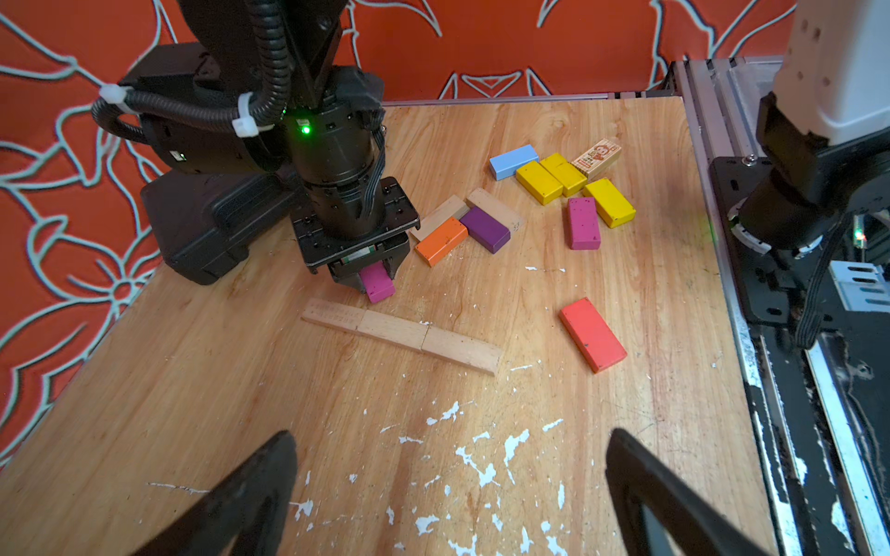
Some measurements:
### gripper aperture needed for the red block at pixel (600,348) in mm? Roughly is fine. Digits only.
33

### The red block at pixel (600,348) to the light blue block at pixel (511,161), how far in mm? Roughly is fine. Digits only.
252

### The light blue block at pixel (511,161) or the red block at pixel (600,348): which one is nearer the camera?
red block

